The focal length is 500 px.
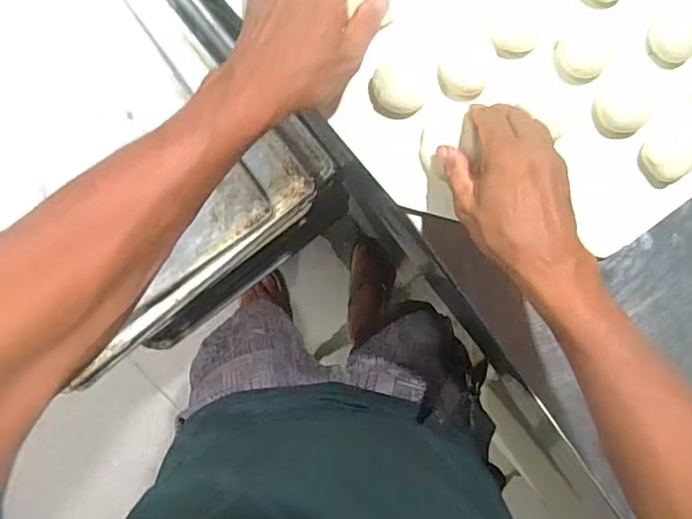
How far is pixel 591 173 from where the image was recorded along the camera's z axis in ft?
1.392

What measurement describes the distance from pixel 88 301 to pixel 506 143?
10.84 inches

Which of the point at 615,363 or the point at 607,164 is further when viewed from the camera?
the point at 607,164

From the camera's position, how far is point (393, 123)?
41.9cm

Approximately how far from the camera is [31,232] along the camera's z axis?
0.270 metres

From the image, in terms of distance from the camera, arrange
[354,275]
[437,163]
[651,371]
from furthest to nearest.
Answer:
1. [354,275]
2. [437,163]
3. [651,371]

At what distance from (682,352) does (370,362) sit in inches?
13.92

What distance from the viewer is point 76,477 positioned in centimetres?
127.1

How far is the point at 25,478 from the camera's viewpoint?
123.5 cm

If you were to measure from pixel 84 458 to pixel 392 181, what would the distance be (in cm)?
120.3

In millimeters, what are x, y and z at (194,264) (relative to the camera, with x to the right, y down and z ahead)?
(-149, 4, 522)

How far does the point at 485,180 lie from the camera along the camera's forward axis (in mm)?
348

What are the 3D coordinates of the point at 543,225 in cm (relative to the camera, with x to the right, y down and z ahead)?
(13.7, -2.4, 33.2)

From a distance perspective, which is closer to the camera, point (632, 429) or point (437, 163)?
point (632, 429)

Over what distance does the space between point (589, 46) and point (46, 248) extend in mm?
425

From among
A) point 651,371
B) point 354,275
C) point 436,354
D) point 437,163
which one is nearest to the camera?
point 651,371

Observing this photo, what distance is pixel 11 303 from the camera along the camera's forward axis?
253mm

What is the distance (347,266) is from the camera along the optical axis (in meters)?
1.231

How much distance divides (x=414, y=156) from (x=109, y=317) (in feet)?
0.850

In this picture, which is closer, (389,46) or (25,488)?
(389,46)

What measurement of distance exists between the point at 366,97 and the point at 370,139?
34 mm

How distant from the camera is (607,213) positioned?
1.414ft

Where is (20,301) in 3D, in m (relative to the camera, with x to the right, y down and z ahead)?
(-0.152, 0.019, 0.255)
